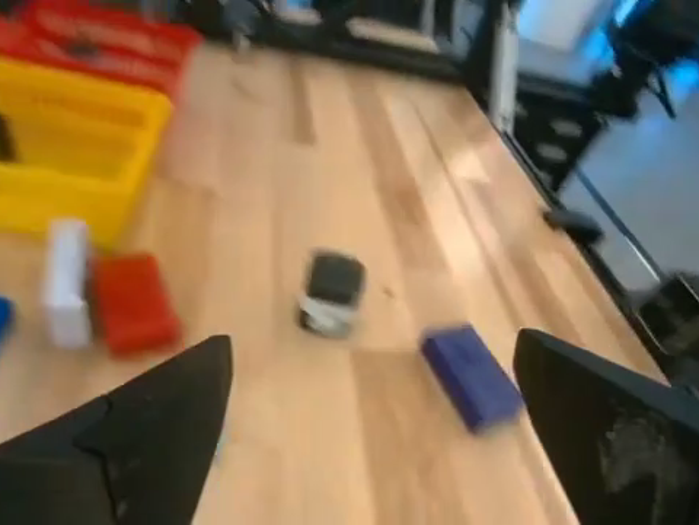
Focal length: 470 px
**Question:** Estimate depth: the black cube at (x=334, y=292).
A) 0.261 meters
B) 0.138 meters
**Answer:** A

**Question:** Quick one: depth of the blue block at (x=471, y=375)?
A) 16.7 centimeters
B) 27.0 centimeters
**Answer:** B

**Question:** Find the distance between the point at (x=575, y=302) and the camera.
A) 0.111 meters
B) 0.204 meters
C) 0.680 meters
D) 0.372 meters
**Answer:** D

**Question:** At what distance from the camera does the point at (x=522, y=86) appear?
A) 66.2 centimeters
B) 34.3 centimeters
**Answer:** A

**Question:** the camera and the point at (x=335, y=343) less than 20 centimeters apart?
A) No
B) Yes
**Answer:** A

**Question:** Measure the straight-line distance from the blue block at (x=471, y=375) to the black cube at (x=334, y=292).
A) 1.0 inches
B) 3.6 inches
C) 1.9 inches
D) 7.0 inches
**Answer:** B

